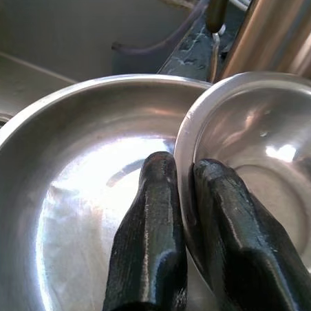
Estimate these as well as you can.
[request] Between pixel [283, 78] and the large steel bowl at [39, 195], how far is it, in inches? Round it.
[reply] 5
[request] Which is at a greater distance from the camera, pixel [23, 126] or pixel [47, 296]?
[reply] pixel [23, 126]
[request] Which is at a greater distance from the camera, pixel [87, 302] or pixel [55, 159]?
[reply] pixel [55, 159]
